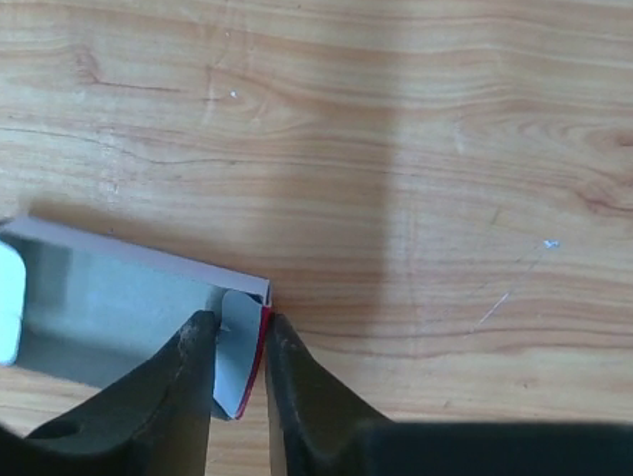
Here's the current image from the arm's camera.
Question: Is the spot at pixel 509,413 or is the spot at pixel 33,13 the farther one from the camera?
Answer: The spot at pixel 509,413.

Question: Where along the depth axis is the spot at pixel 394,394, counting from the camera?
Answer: 15.8 cm.

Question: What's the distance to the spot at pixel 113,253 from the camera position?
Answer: 13.9 cm.

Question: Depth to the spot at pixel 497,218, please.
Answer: 14.0 cm.

